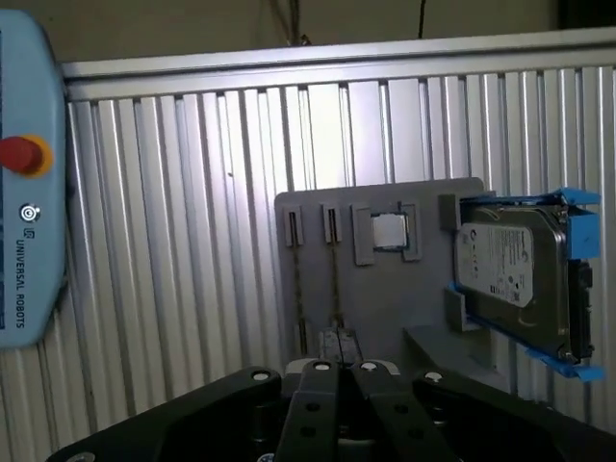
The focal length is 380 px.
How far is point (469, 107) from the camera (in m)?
0.37
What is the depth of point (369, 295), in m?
0.37
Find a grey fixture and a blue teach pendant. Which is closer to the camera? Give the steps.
Grey fixture: pixel (423, 308), depth: about 37.8 cm
Blue teach pendant: pixel (29, 192), depth: about 32.9 cm
Comparison: 32.9 < 37.8
Closer to the camera: blue teach pendant
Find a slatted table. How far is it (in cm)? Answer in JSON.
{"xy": [174, 242], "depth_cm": 37.2}
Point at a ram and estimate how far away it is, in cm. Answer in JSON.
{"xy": [299, 283], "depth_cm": 36.9}
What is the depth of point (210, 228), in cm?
37.2
